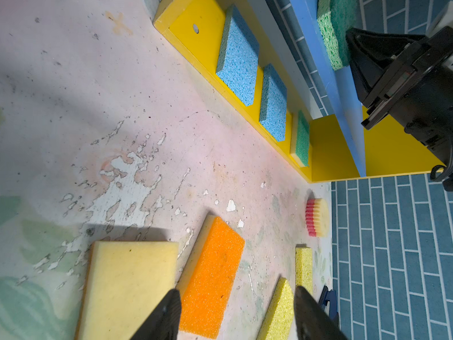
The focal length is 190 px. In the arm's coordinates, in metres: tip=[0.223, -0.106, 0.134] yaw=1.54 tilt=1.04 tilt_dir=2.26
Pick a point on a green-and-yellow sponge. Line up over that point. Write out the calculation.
Green-and-yellow sponge: at (302, 139)
Where the gripper would land: (131, 262)
Error right in the image: about 0.375 m
Error up in the image: about 0.201 m
Image right, in the arm's axes = (cos(yaw), sin(yaw)) = (cos(1.54), sin(1.54)) = (0.031, 1.000)
Image up, in the arm's axes = (-sin(yaw), cos(yaw)) = (-1.000, 0.031)
Move = error right * image right + error up * image up = 0.375 * (0.031, 1.000) + 0.201 * (-1.000, 0.031) = (-0.189, 0.381) m
New position = tip + move = (0.223, -0.106) + (-0.189, 0.381) = (0.034, 0.275) m
Length of the move = sqrt((-0.189)^2 + 0.381^2) = 0.425 m
Lined up to begin with (within 0.02 m)? 0.425 >= 0.02, so no
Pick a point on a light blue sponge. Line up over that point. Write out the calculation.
Light blue sponge: at (237, 56)
Where the gripper would land: (131, 262)
Error right in the image: about 0.131 m
Error up in the image: about 0.255 m
Image right, in the arm's axes = (cos(yaw), sin(yaw)) = (cos(1.54), sin(1.54)) = (0.031, 1.000)
Image up, in the arm's axes = (-sin(yaw), cos(yaw)) = (-1.000, 0.031)
Move = error right * image right + error up * image up = 0.131 * (0.031, 1.000) + 0.255 * (-1.000, 0.031) = (-0.251, 0.139) m
New position = tip + move = (0.223, -0.106) + (-0.251, 0.139) = (-0.028, 0.033) m
Length of the move = sqrt((-0.251)^2 + 0.139^2) = 0.287 m
Lined up to begin with (within 0.02 m)? 0.287 >= 0.02, so no
